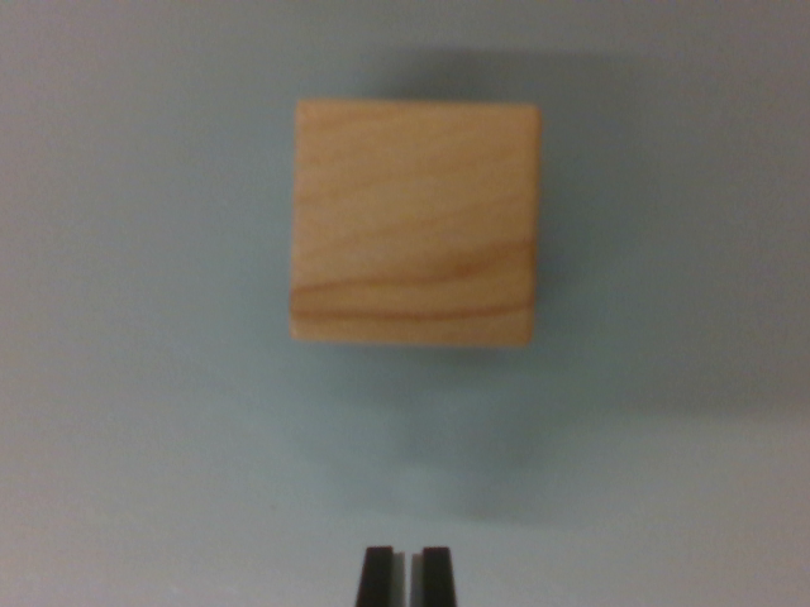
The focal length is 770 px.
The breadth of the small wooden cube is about 4.3 centimetres.
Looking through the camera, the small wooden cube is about 13.7 centimetres away.
